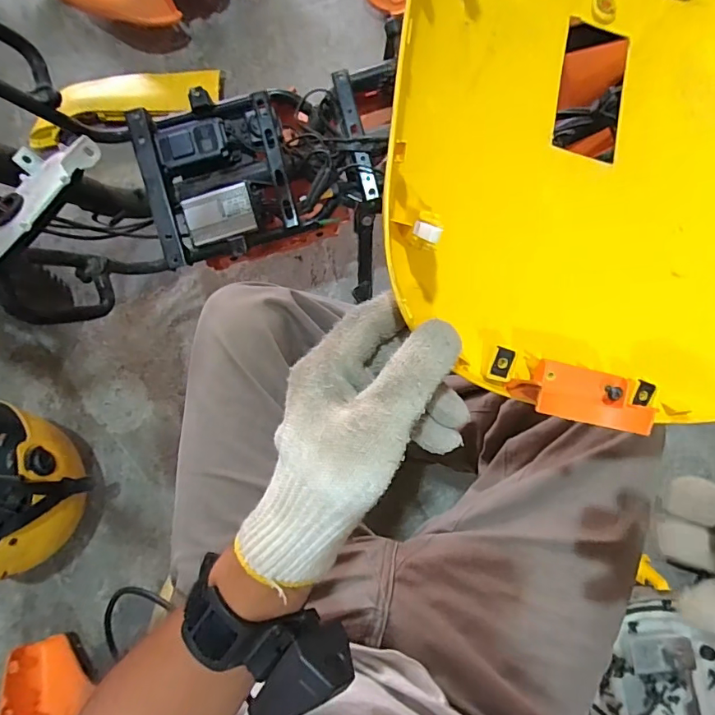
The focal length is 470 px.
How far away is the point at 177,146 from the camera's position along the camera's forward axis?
66.9cm

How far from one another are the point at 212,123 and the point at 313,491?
2.092 ft

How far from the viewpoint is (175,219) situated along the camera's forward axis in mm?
668

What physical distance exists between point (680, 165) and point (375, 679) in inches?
16.96

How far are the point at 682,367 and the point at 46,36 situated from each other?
122.6 cm

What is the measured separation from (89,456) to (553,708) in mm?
784

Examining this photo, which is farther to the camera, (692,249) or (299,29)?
(299,29)

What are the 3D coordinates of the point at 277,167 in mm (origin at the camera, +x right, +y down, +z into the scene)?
(-116, -275, 675)

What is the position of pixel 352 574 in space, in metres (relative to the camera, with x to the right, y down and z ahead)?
(-0.004, 0.186, 0.402)

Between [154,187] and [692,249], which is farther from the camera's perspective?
[154,187]

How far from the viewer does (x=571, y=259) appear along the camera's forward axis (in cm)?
31.5

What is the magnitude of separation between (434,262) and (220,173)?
1.758ft

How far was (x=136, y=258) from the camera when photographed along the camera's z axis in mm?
888

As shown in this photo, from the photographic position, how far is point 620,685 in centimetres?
68.2

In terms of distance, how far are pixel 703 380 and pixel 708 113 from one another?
19.3cm

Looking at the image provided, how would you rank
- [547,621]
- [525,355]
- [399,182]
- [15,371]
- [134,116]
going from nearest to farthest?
[399,182], [525,355], [547,621], [134,116], [15,371]

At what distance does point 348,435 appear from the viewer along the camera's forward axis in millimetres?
218

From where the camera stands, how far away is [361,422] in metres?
0.218

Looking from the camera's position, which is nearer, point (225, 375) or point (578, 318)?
point (578, 318)

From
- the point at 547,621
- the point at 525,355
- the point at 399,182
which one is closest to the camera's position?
the point at 399,182

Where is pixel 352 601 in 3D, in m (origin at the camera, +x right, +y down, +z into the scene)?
(-0.004, 0.201, 0.383)

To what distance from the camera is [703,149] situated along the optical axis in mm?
323

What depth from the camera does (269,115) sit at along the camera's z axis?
2.200ft
